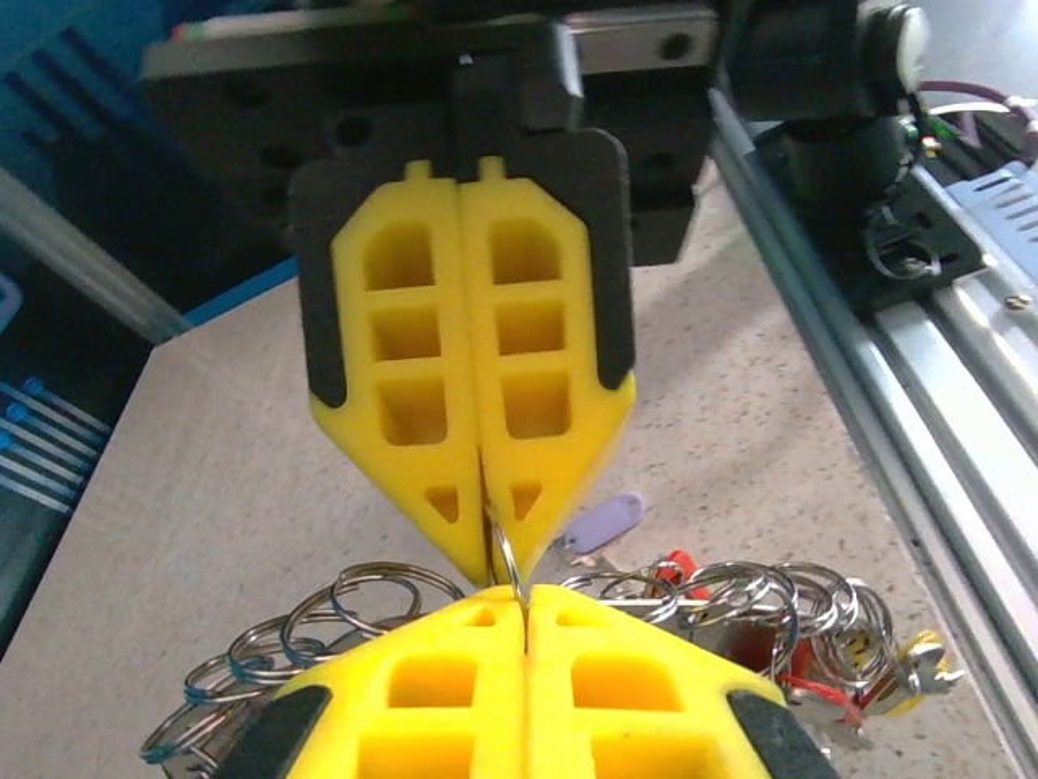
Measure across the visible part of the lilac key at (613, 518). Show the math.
Actual size ≈ 4.8 cm
Edges: (565, 543), (642, 504)
Size in the image = √((642 − 565)² + (543 − 504)²) = 86 px
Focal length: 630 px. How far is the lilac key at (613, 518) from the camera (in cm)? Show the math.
Distance from the camera = focal length × actual size / size in the image = 630 × 4.8 / 86 = 35.2 cm
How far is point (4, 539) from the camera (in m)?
0.609
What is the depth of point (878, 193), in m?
0.373
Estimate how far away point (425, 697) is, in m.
0.072
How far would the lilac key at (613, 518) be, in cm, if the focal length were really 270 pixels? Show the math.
Distance from the camera = focal length × actual size / size in the image = 270 × 4.8 / 86 = 15.1 cm
